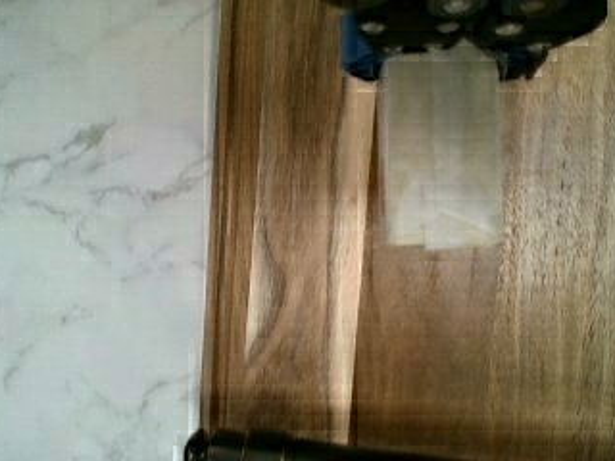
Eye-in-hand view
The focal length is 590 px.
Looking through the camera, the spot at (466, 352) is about 0.324 m away.
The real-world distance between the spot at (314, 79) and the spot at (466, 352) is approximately 0.172 m.
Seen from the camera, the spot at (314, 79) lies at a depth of 0.329 m.
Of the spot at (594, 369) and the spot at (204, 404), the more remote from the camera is the spot at (204, 404).
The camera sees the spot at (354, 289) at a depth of 0.334 m.
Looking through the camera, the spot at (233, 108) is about 0.344 m away.
